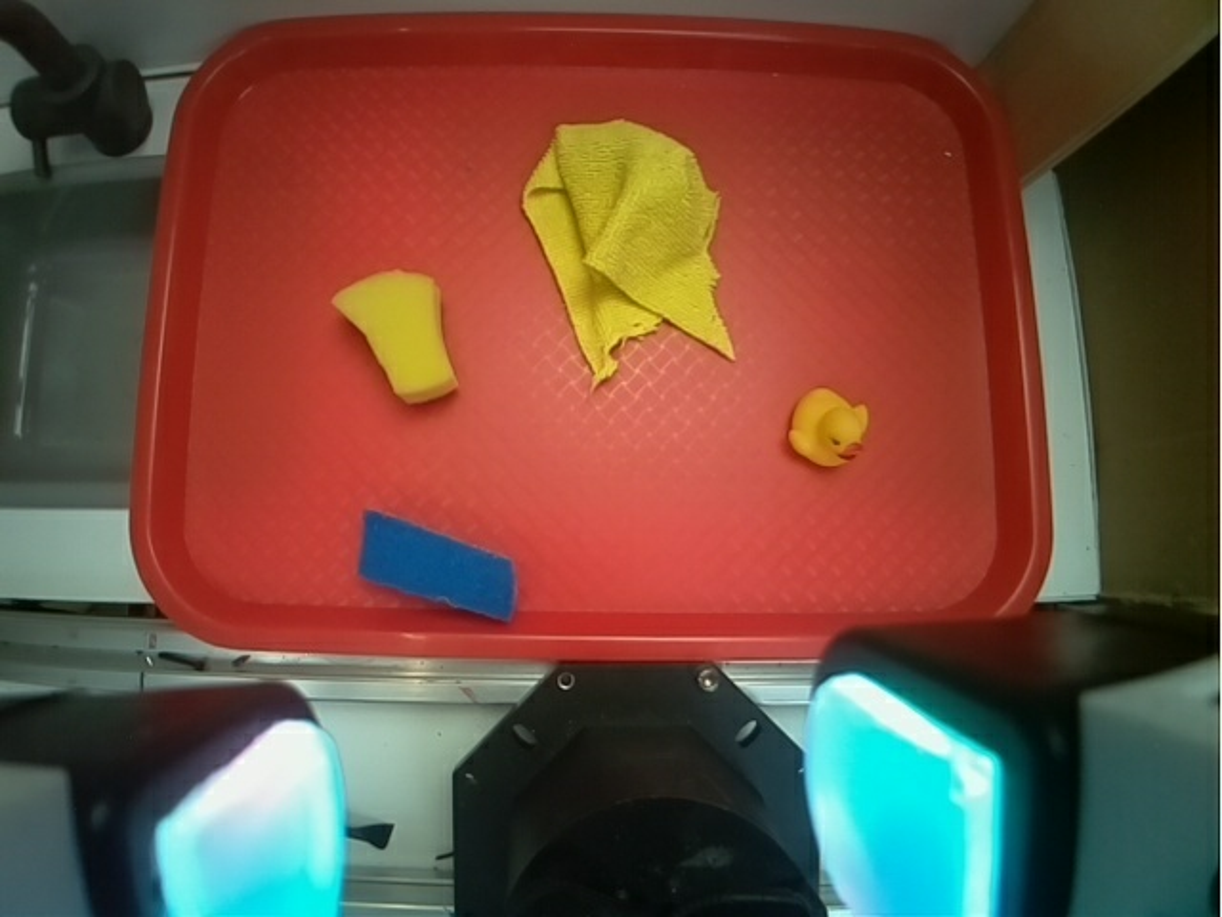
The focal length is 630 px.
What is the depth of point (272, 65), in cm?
29.3
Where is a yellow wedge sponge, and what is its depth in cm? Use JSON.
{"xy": [403, 329], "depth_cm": 25.4}
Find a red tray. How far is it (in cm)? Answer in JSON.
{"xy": [917, 232], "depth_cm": 29.6}
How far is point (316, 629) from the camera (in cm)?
26.5
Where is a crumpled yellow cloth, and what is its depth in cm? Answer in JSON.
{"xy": [632, 232], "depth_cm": 25.4}
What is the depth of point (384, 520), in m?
0.265
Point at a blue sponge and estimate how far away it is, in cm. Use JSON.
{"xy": [440, 562], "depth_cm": 26.3}
